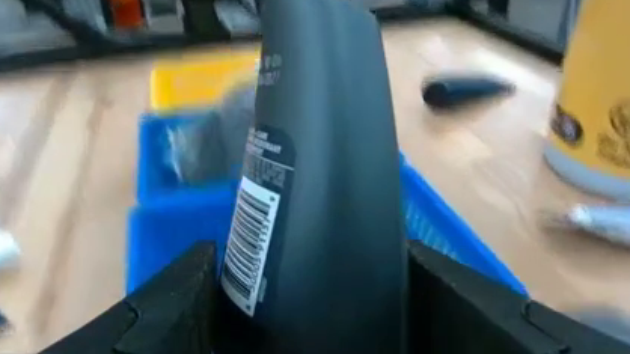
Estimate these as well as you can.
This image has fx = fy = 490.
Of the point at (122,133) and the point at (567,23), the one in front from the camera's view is the point at (122,133).
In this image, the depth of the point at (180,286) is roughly 0.077m.
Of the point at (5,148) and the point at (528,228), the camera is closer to the point at (528,228).
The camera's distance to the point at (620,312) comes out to 0.266m.
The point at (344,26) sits 0.089m from the camera.
